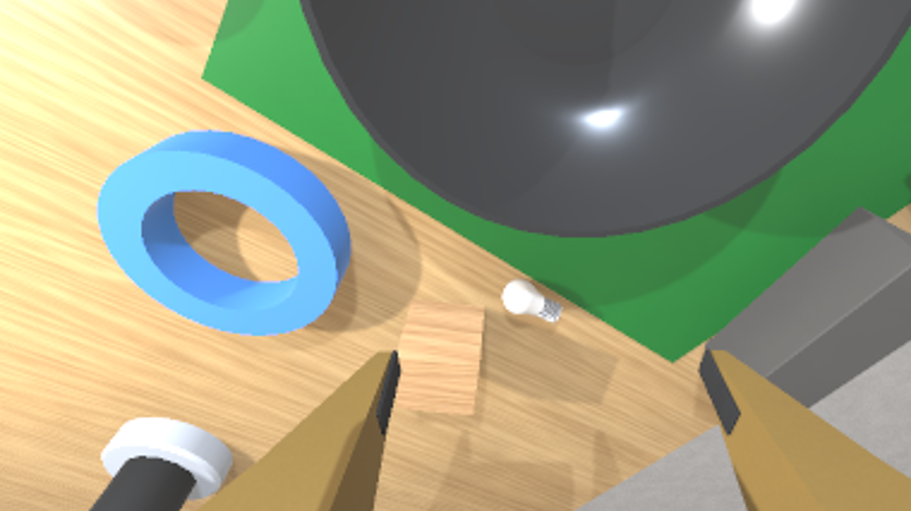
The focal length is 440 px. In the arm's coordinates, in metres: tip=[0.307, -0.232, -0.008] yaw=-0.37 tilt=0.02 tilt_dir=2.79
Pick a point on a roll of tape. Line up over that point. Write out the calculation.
Roll of tape: at (190, 274)
Going straight down, the gripper lands at: (537, 194)
Offset right in the image ≈ -0.188 m
Offset up in the image ≈ -0.068 m
Image right, in the arm's axes = (cos(yaw), sin(yaw)) = (cos(-0.37), sin(-0.37)) = (0.932, -0.362)
Image up, in the arm's axes = (-sin(yaw), cos(yaw)) = (0.362, 0.932)
Move = offset right × image right + offset up × image up = -0.188 × (0.932, -0.362) + (-0.068) × (0.362, 0.932) = (-0.200, 0.005) m
Target = tip + move = (0.307, -0.232) + (-0.200, 0.005) = (0.107, -0.227) m
Length of the move = √((-0.200)² + 0.005²) = 0.200 m
Lined up already (within 0.02 m)? 0.200 ≥ 0.02, so no
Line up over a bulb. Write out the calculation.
Bulb: at (531, 301)
Going straight down, the gripper lands at: (537, 194)
Offset right in the image ≈ 0.000 m
Offset up in the image ≈ -0.079 m
Image right, in the arm's axes = (cos(yaw), sin(yaw)) = (cos(-0.37), sin(-0.37)) = (0.932, -0.362)
Image up, in the arm's axes = (-sin(yaw), cos(yaw)) = (0.362, 0.932)
Move = offset right × image right + offset up × image up = 0.000 × (0.932, -0.362) + (-0.079) × (0.362, 0.932) = (-0.029, -0.074) m
Target = tip + move = (0.307, -0.232) + (-0.029, -0.074) = (0.278, -0.306) m
Length of the move = √((-0.029)² + (-0.074)²) = 0.079 m
Lined up already (within 0.02 m)? 0.079 ≥ 0.02, so no
